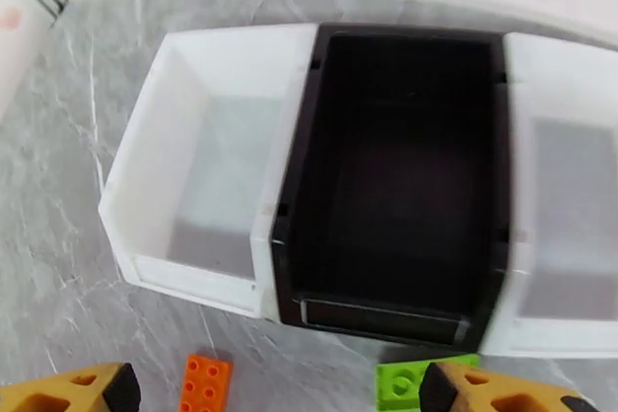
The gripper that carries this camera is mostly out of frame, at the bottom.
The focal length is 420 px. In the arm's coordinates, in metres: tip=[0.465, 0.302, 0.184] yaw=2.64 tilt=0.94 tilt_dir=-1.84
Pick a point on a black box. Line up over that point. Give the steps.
Black box: at (383, 317)
Where the gripper would land: (360, 367)
Offset right in the image ≈ 0.019 m
Offset up in the image ≈ 0.028 m
Image right, in the arm's axes = (cos(yaw), sin(yaw)) = (cos(2.64), sin(2.64)) = (-0.877, 0.481)
Image up, in the arm's axes = (-sin(yaw), cos(yaw)) = (-0.481, -0.877)
Move = offset right × image right + offset up × image up = 0.019 × (-0.877, 0.481) + 0.028 × (-0.481, -0.877) = (-0.030, -0.015) m
Target = tip + move = (0.465, 0.302) + (-0.030, -0.015) = (0.435, 0.287) m
Distance to move = √((-0.030)² + (-0.015)²) = 0.034 m
Lined up to begin with (within 0.02 m)? 0.034 ≥ 0.02, so no
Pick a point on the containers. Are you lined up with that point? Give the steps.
Containers: at (196, 280)
Where the gripper would land: (360, 367)
Offset right in the image ≈ -0.095 m
Offset up in the image ≈ 0.057 m
Image right, in the arm's axes = (cos(yaw), sin(yaw)) = (cos(2.64), sin(2.64)) = (-0.877, 0.481)
Image up, in the arm's axes = (-sin(yaw), cos(yaw)) = (-0.481, -0.877)
Move = offset right × image right + offset up × image up = -0.095 × (-0.877, 0.481) + 0.057 × (-0.481, -0.877) = (0.056, -0.096) m
Target = tip + move = (0.465, 0.302) + (0.056, -0.096) = (0.521, 0.206) m
Distance to move = √(0.056² + (-0.096)²) = 0.111 m
Lined up (within 0.02 m)? 0.111 ≥ 0.02, so no
